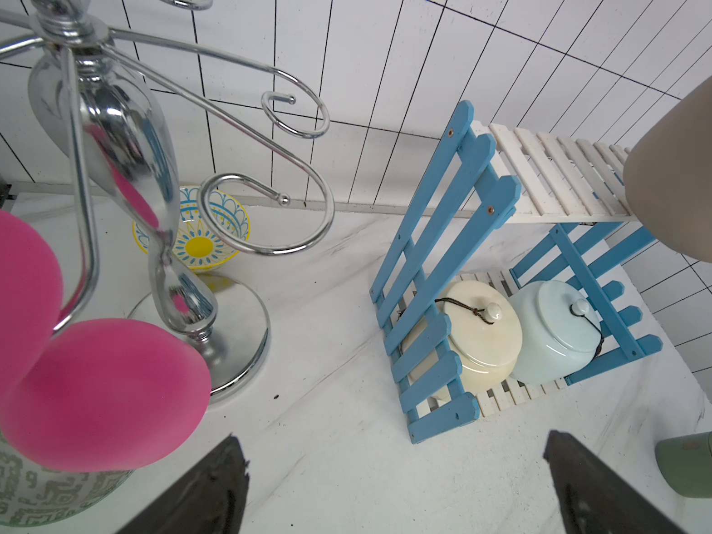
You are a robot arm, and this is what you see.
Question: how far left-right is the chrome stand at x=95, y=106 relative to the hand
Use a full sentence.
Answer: For the fingers to line up with the chrome stand at x=95, y=106, the hand should shift 13.1 centimetres left.

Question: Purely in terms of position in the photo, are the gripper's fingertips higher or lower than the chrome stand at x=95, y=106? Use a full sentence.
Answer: In the photo, the gripper's fingertips appear lower than the chrome stand at x=95, y=106.

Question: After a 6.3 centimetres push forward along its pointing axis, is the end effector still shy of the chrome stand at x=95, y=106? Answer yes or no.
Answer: Yes.

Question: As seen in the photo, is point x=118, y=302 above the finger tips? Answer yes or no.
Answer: Yes.

